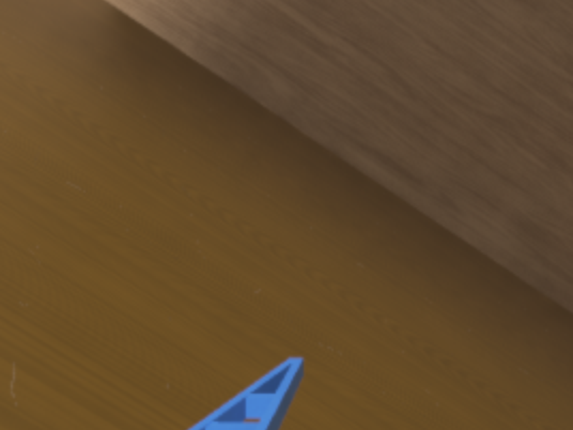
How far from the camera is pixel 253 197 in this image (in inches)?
21.38

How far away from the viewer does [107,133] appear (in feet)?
1.611

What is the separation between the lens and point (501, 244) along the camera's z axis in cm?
90.1

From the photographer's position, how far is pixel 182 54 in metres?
0.932

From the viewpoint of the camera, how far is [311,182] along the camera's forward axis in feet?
2.287

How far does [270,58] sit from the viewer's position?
0.923 meters

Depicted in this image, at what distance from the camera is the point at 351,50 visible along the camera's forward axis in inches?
35.16
